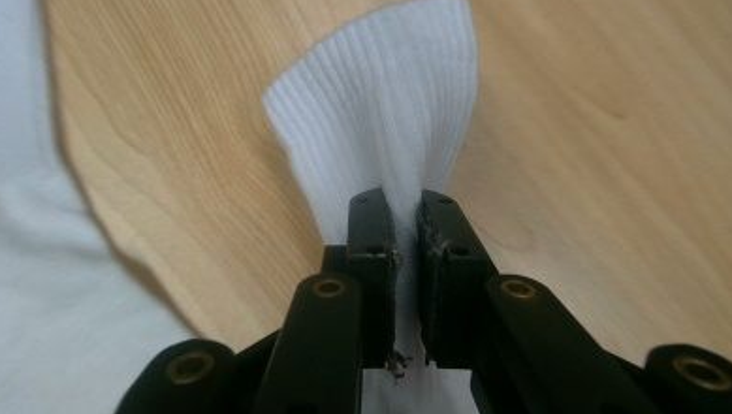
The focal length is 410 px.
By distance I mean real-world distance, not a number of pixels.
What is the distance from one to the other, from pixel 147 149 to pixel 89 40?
4.8 centimetres

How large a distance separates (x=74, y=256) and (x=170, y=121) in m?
0.055

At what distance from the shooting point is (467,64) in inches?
4.86

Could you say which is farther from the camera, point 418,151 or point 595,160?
point 595,160

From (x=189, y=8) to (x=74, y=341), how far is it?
0.124m

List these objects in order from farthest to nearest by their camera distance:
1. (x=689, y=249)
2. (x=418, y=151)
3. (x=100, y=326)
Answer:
(x=689, y=249) > (x=100, y=326) > (x=418, y=151)

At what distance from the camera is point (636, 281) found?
0.151 m

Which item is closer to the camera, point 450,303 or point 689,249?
point 450,303

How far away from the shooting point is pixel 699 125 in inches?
6.45

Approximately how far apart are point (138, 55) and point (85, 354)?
0.105m

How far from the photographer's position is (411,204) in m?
0.103

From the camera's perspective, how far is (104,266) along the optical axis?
13.3 cm

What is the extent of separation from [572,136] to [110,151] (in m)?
0.171

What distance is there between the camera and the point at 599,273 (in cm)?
15.0

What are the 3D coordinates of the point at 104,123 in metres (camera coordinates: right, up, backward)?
(-0.093, 0.030, -0.143)

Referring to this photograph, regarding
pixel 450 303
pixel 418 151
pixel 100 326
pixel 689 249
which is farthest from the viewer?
pixel 689 249

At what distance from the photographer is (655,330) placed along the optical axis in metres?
0.148

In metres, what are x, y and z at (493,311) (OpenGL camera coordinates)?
(0.021, -0.017, -0.068)

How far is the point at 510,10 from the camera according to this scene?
6.51 inches

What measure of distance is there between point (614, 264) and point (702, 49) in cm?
10.0

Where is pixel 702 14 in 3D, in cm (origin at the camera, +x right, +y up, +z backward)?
(14.1, 8.1, -17.3)

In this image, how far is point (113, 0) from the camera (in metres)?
0.151

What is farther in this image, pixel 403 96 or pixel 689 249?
pixel 689 249
